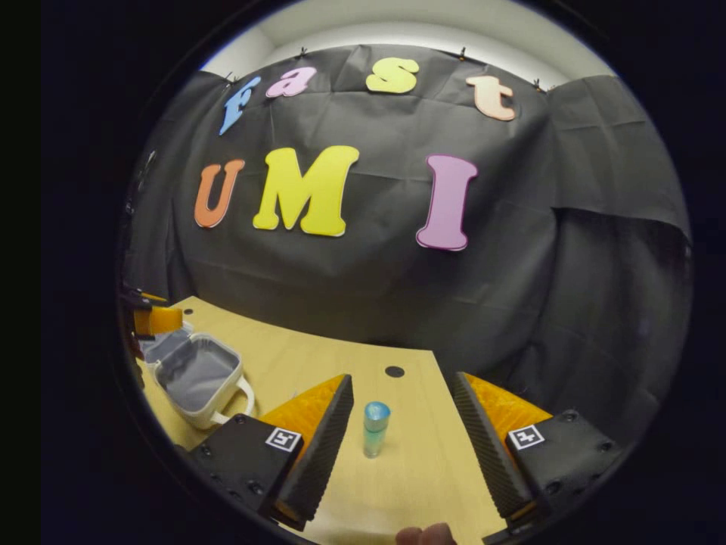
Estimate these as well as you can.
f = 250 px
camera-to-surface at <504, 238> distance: 74.4 cm.
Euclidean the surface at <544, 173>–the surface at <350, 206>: 75.0 cm.
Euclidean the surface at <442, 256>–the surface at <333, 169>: 48.1 cm.
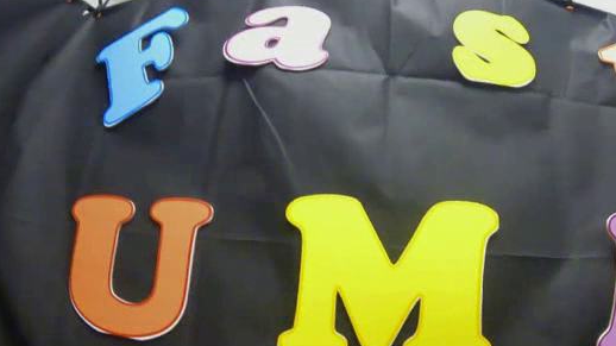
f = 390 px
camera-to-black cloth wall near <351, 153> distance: 62.6 cm.
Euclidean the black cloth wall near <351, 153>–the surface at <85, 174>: 53.9 cm.
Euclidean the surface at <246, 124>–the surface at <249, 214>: 19.2 cm.
